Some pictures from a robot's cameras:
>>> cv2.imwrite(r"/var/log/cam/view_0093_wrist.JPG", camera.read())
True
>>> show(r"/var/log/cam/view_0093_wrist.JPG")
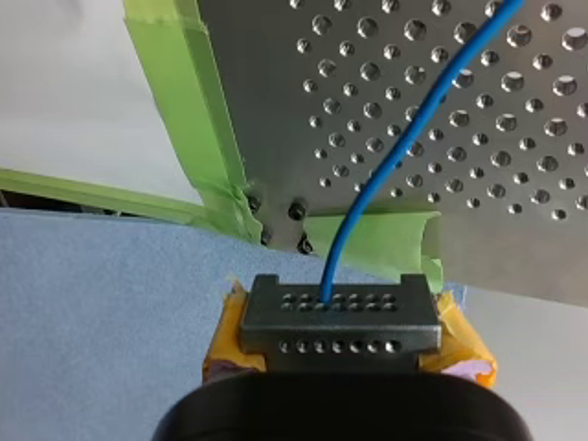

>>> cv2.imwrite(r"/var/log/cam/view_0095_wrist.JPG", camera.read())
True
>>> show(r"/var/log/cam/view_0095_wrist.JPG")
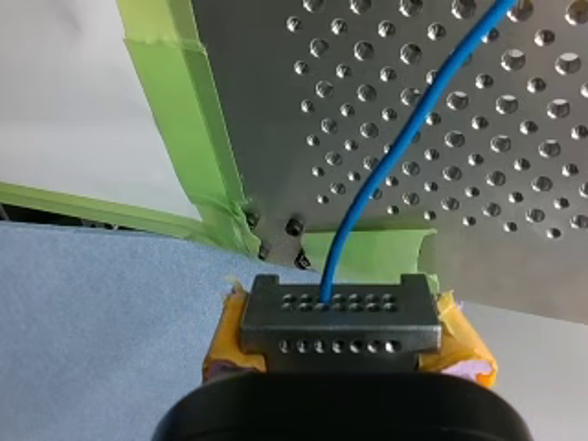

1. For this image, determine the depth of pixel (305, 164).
about 0.296 m
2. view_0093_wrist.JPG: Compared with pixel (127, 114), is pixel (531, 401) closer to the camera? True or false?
false
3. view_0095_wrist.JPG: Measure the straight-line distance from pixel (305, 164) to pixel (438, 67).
about 0.092 m
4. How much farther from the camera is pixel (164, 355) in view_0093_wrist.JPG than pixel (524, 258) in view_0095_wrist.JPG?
0.206 m
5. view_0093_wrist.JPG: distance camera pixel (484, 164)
about 0.261 m
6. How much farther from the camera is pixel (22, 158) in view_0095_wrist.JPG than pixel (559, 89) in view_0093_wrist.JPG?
0.176 m
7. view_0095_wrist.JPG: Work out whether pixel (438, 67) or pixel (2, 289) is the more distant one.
pixel (2, 289)
